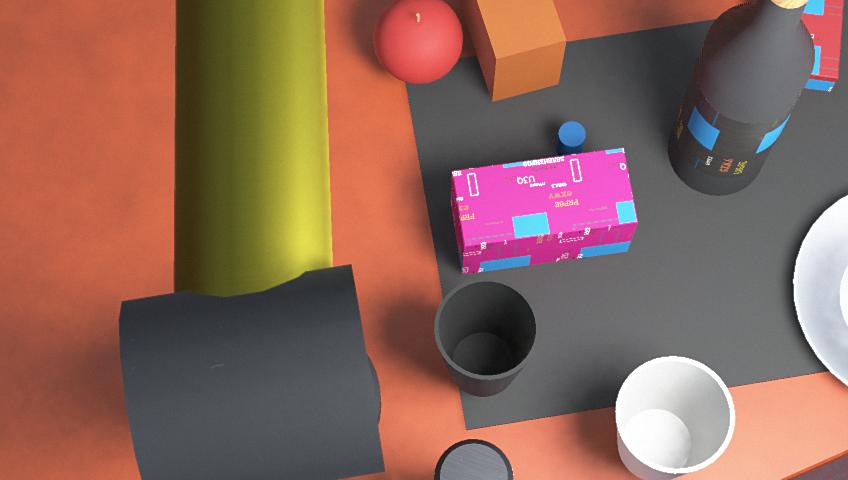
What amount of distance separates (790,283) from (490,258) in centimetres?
23.4

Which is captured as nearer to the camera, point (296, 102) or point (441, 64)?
point (296, 102)

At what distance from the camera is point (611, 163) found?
1.26 m

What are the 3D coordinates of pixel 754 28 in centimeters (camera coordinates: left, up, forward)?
(-21.6, 13.8, 111.3)

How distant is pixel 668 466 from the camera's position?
1.26m

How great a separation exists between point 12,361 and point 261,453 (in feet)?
2.17

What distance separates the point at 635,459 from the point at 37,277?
48.1 cm

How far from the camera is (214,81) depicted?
73.8 centimetres

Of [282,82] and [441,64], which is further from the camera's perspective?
[441,64]

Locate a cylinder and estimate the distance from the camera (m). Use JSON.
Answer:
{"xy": [570, 139], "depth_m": 1.312}

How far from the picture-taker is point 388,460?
1.27 metres

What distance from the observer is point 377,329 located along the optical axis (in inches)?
51.18

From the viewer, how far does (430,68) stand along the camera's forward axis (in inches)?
51.78

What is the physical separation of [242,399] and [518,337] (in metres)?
0.60

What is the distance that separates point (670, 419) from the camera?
1.27m

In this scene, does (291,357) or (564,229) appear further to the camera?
(564,229)

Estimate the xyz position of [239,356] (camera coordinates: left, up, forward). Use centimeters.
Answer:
(7.3, -4.6, 67.4)

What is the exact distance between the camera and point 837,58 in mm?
1338
